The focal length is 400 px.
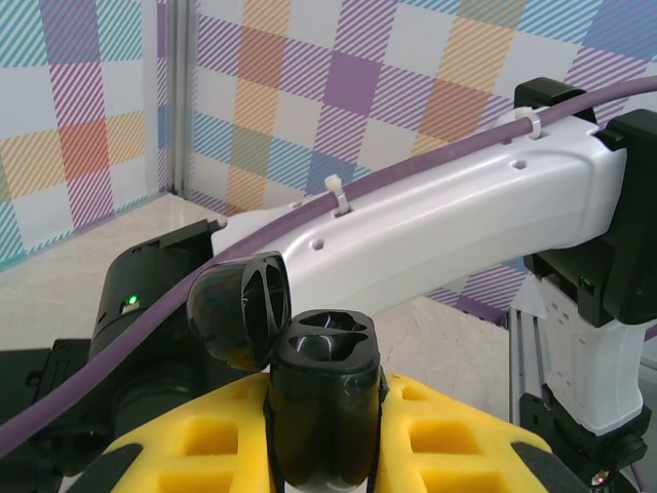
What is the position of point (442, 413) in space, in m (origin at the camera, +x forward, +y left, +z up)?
(0.072, -0.022, -0.030)

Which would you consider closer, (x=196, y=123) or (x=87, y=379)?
(x=87, y=379)

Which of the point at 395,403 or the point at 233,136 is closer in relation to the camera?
the point at 395,403

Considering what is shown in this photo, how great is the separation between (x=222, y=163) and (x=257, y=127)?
0.121 meters

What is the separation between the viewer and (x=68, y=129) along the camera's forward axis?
61.6 centimetres

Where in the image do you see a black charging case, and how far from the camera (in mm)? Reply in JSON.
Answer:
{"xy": [323, 380], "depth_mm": 65}

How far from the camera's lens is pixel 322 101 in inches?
28.17

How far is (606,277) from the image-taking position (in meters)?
0.208

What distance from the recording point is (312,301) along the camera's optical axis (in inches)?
6.59

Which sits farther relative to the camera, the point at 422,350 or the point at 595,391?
the point at 422,350

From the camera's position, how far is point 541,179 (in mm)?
167

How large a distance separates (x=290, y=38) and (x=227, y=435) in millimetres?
734

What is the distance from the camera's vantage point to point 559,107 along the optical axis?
0.607ft

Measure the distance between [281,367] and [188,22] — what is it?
0.826 metres

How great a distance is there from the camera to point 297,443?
6.9 centimetres

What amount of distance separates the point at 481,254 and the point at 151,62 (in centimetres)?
74.2

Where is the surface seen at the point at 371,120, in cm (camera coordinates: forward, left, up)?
(69.9, -8.4, 22.0)

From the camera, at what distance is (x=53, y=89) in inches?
22.56
